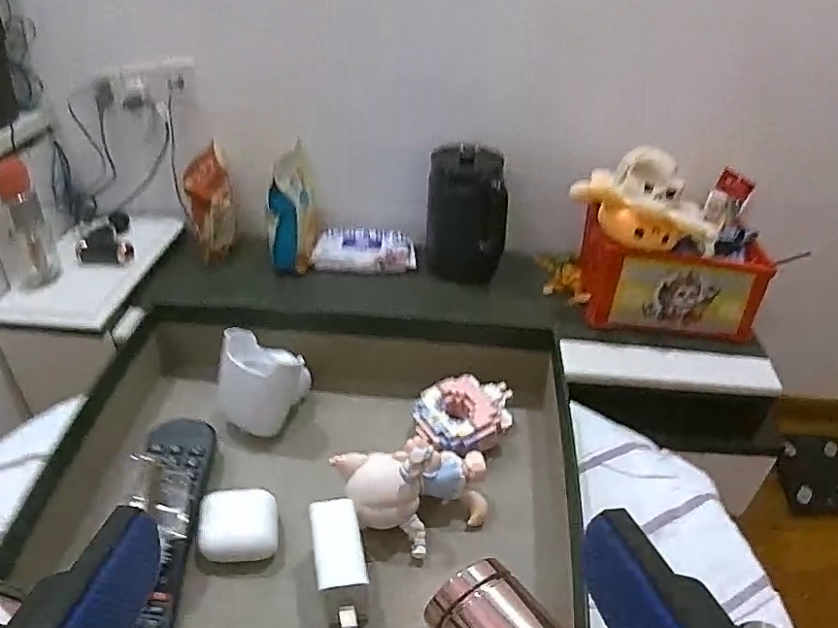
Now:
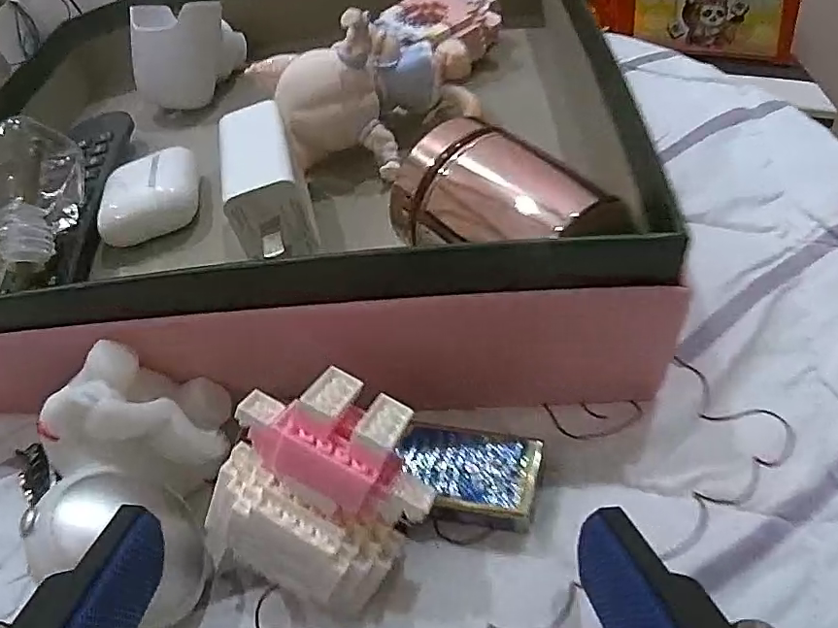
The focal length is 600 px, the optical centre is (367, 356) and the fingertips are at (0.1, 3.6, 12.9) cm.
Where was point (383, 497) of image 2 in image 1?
out of view
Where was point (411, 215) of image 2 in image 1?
[439, 620]
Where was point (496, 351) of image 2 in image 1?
out of view
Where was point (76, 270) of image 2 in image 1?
[179, 574]
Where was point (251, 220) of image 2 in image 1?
[334, 598]
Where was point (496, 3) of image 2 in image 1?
[510, 398]
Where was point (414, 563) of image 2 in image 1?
out of view
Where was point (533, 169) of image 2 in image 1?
[517, 609]
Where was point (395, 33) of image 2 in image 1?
[433, 424]
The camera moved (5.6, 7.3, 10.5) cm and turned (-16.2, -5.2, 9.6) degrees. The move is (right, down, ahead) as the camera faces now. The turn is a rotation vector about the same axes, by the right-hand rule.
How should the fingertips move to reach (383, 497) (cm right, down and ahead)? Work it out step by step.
Match in image 1: out of view, so can't triangulate
Depth by eye ≈ 11.4 cm
Right of the camera = (x - centre x) · depth / focal length = (383 - 367) · 11.4 / 600 = 0.3 cm
Down from the camera = (y - centre y) · depth / focal length = (497 - 356) · 11.4 / 600 = 2.7 cm
Offset = (right, down, depth) - fingertips = (0.3, 2.7, 11.4) - (0.1, 3.6, 12.9) = (0.2, -0.9, -1.5) cm
If I closed now, would that point be between the fingertips? maybe
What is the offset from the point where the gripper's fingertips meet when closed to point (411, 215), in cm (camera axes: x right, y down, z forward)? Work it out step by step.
Match in image 1: (439, 620)
Lens distortion: too large to triangulate
Depth by eye ≈ 15.6 cm
Right of the camera = (x - centre x) · depth / focal length = (411 - 367) · 15.6 / 600 = 1.1 cm
Down from the camera = (y - centre y) · depth / focal length = (215 - 356) · 15.6 / 600 = -3.7 cm
Offset = (right, down, depth) - fingertips = (1.1, -3.7, 15.6) - (0.1, 3.6, 12.9) = (1.0, -7.3, 2.7) cm
If I closed now, would that point be between the fingertips? no
